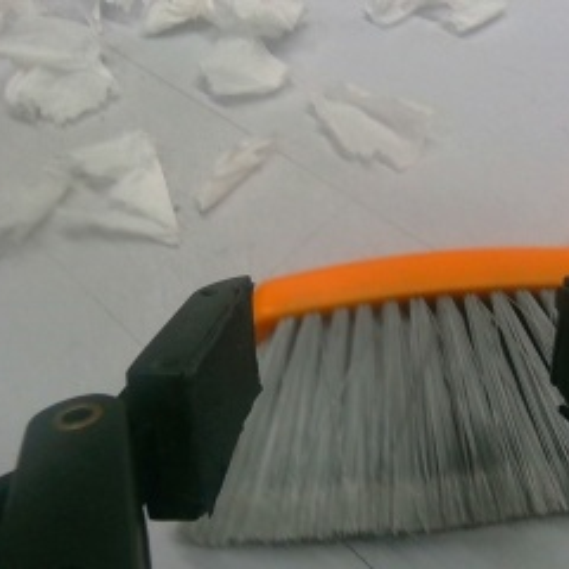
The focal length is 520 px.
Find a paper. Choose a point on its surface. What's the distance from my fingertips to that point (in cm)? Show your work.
Where the fingertips would meet: at (399, 323), depth ≈ 11.2 cm
Paper: at (240, 162), depth ≈ 20.8 cm
Forward = object depth - fingertip depth = 20.8 - 11.2 = 9.6 cm
Right of the fingertips ≈ -5.7 cm
Down from the fingertips ≈ -5.8 cm
Total distance = sqrt(forward^2 + right^2 + down^2) = sqrt(9.6^2 + (-5.7)^2 + (-5.8)^2) = 12.6 cm
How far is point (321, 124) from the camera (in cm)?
22.1
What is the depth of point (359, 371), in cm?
14.9
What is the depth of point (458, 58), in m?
0.245
